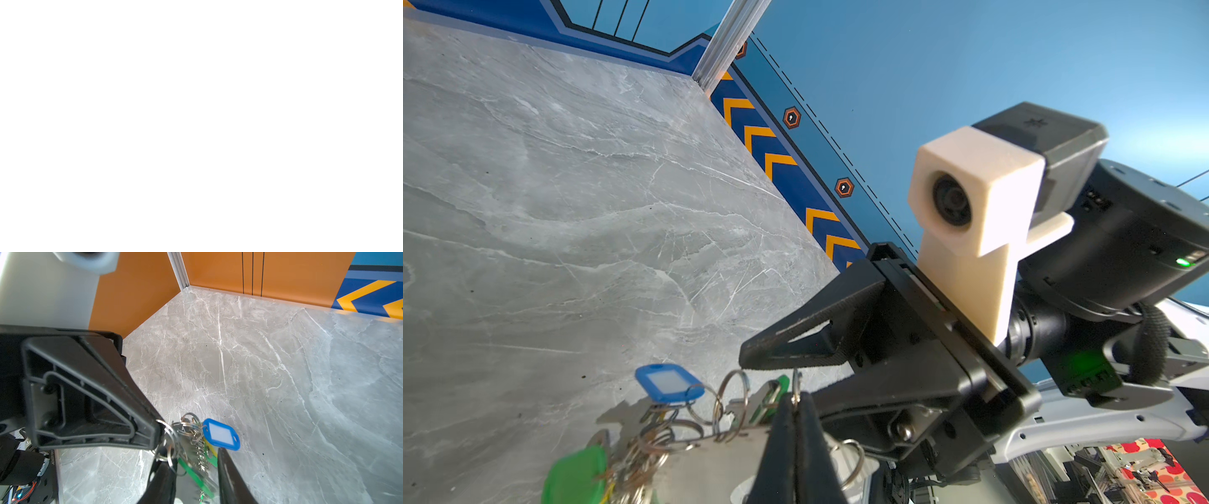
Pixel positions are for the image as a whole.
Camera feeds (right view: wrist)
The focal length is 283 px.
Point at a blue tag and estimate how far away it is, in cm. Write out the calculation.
Location: (668, 383)
Opposite edges: (641, 384), (702, 384)
Span in pixels = 702 - 641 = 61 px
Real span ≈ 3.0 cm
Distance from the camera = focal length × real span / span in pixels = 283 × 3.0 / 61 = 13.9 cm
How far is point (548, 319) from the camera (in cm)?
23.4
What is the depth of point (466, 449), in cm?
17.3
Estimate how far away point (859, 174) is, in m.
0.644
